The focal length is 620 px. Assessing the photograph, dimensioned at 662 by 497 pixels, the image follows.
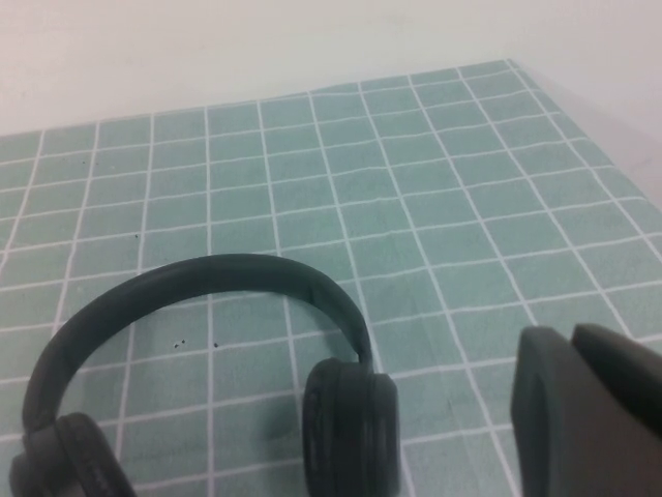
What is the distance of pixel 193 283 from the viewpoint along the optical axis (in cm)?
39.3

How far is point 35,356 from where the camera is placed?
1.201 feet

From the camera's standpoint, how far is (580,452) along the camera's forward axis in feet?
0.251

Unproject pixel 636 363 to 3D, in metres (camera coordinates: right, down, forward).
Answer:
(0.049, 0.017, 0.098)

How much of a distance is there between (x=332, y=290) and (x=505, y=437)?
0.125 metres

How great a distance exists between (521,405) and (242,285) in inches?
11.76

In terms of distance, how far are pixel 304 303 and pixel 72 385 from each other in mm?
139

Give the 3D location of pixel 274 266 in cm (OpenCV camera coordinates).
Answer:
(-3.0, 0.7, 39.2)

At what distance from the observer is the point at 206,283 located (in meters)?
0.395

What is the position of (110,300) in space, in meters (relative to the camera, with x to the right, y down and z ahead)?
(-0.127, 0.027, 0.375)

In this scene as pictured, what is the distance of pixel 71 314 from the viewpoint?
38.8 centimetres

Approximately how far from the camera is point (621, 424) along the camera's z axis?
8.5 cm

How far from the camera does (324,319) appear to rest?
1.234 feet

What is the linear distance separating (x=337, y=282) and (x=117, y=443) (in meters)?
0.158

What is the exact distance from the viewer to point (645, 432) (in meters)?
0.082

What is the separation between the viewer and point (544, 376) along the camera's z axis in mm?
96

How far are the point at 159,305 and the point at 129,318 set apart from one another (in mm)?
19
